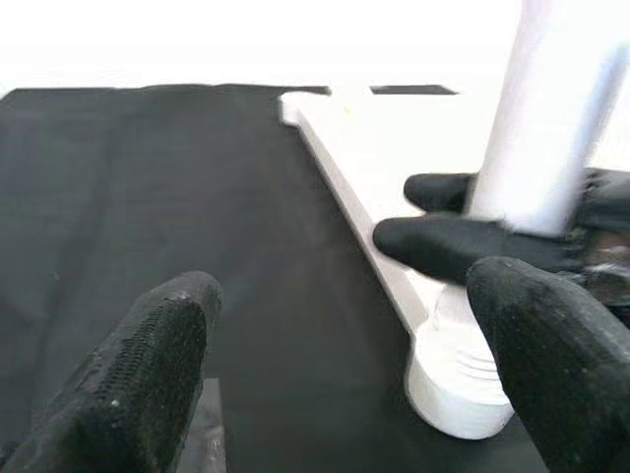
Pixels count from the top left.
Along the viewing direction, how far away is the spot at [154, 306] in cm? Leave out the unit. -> 7.6
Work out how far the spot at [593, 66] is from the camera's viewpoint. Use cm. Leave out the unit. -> 12.0
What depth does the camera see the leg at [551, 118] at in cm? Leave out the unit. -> 12.7
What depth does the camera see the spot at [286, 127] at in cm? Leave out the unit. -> 51.5
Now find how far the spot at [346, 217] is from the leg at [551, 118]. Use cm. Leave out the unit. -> 25.7
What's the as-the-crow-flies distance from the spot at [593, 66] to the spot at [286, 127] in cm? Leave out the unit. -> 42.3
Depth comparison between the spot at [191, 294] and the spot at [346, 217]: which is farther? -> spot at [346, 217]
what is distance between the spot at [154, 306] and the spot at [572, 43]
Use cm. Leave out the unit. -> 13.4
